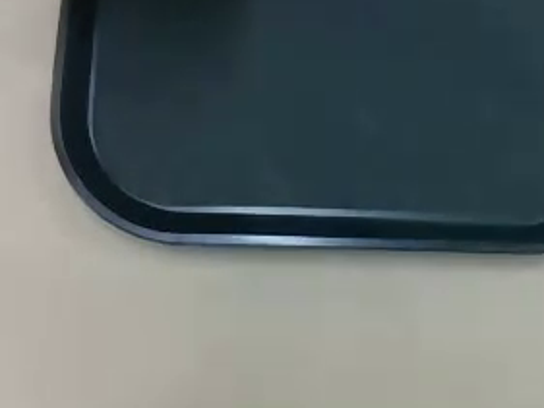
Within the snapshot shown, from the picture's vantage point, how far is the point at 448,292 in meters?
0.298

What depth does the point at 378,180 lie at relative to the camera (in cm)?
30.1

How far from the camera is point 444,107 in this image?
0.305m

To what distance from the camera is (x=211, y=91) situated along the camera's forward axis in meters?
0.306

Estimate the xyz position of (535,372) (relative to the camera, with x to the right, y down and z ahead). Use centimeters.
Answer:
(11.9, 7.5, 29.5)

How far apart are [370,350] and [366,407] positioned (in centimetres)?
2.5

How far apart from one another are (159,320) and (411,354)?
4.35 inches

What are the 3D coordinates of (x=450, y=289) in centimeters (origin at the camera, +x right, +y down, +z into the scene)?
(7.8, 3.7, 29.9)

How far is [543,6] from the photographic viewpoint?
1.020 ft

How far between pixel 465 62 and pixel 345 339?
136 mm

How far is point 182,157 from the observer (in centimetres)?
30.2

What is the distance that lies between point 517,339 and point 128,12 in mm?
230

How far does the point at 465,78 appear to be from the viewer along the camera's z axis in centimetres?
30.7

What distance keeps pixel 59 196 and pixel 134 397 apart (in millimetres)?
94

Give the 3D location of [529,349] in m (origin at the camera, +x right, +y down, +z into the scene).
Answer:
(0.116, 0.064, 0.296)

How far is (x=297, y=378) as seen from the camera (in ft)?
0.965

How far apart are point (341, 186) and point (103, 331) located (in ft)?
0.397

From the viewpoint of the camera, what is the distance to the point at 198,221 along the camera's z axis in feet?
0.971
